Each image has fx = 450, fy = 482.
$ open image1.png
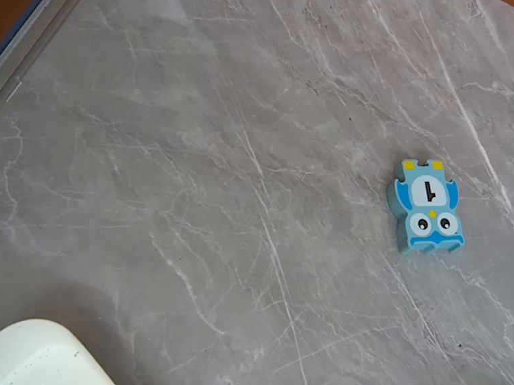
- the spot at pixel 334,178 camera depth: 361 mm
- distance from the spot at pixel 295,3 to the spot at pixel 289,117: 112 mm
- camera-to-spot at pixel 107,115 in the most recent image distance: 365 mm
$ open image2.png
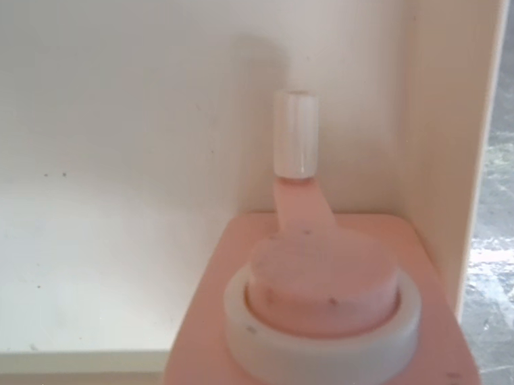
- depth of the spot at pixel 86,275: 154 mm
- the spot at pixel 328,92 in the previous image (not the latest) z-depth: 391 mm
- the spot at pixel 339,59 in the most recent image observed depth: 122 mm
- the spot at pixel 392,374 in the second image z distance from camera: 69 mm
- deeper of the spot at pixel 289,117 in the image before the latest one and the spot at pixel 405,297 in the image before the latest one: the spot at pixel 289,117 in the image before the latest one
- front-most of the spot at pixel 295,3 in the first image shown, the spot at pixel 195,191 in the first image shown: the spot at pixel 195,191 in the first image shown
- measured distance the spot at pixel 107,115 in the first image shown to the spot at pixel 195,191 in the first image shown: 86 mm
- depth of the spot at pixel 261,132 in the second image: 131 mm
